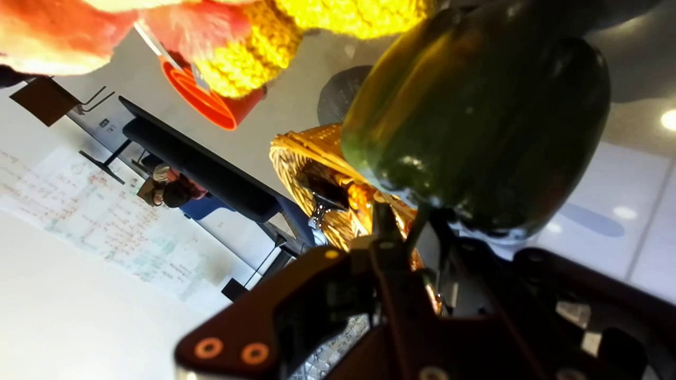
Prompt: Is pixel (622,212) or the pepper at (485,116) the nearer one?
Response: pepper at (485,116)

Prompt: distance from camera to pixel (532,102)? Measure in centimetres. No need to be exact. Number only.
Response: 12

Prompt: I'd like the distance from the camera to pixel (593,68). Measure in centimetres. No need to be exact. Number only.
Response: 12

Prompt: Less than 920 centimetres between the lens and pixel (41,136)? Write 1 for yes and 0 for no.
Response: 1

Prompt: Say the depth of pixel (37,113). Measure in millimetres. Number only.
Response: 3224

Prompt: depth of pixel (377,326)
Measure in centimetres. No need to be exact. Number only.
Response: 9

